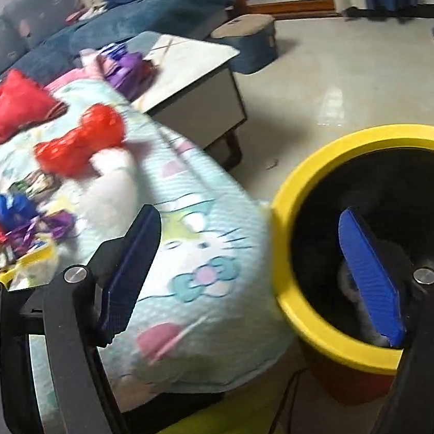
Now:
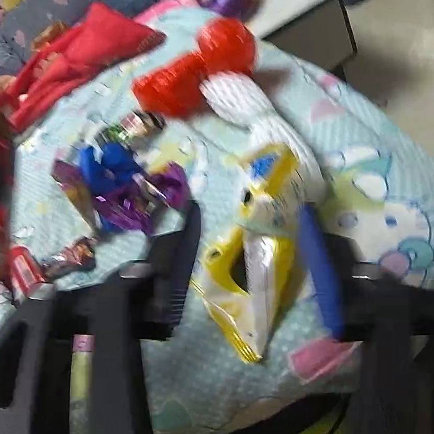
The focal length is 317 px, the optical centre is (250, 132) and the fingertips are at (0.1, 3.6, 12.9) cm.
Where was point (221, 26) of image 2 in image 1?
[97, 109]
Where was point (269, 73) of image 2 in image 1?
[138, 143]
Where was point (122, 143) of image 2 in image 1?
[27, 195]
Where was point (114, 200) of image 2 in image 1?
[19, 237]
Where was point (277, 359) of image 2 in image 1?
[124, 341]
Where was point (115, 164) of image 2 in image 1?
[21, 210]
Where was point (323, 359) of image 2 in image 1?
[161, 341]
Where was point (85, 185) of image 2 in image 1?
out of view
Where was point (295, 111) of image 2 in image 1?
[152, 171]
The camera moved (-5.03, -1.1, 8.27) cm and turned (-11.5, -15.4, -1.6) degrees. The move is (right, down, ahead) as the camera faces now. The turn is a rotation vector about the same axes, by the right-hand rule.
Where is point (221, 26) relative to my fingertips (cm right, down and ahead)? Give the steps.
Same point in image 1: (97, 109)
Lens distortion: too large to triangulate
Depth by eye ≈ 25.7 cm
Right of the camera ≈ -2.4 cm
Down from the camera ≈ -9.0 cm
Offset = (right, down, depth) − fingertips = (-2.4, -9.0, 25.7) − (0.1, 3.6, 12.9) = (-2.5, -12.6, 12.8) cm
Would closing now pinch that exact spot? no
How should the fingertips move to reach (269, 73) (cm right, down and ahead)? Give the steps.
Same point in image 1: (138, 143)
Lens distortion: too large to triangulate
Depth by eye ≈ 29.7 cm
Right of the camera = (x − centre x) × depth / focal length = (269 − 250) × 29.7 / 317 = 1.8 cm
Down from the camera = (y − centre y) × depth / focal length = (73 − 132) × 29.7 / 317 = -5.5 cm
Offset = (right, down, depth) − fingertips = (1.8, -5.5, 29.7) − (0.1, 3.6, 12.9) = (1.7, -9.1, 16.8) cm
Would closing now pinch that exact spot? no
